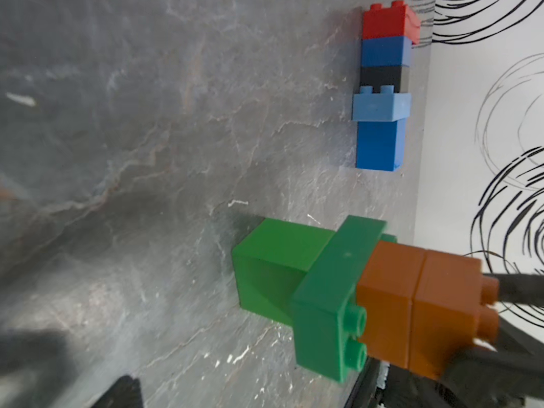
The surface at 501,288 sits 13 cm from the camera.
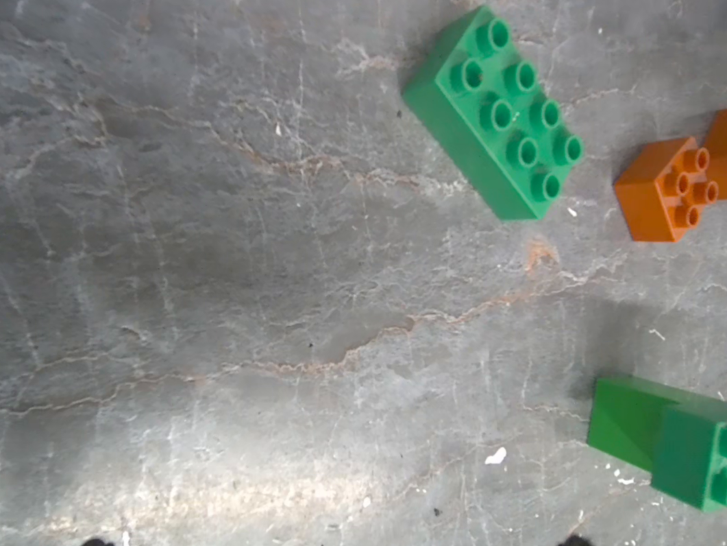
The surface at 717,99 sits 26 cm from the camera.
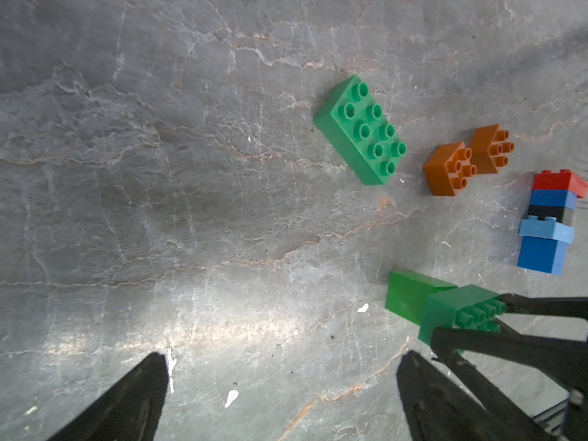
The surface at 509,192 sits 31 cm from the camera.
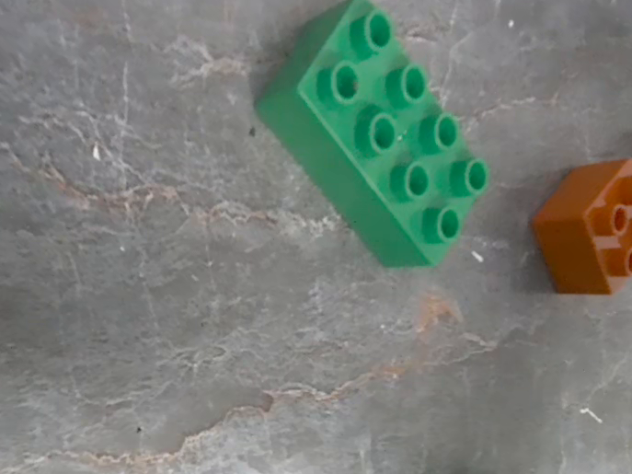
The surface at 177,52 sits 16 cm from the camera.
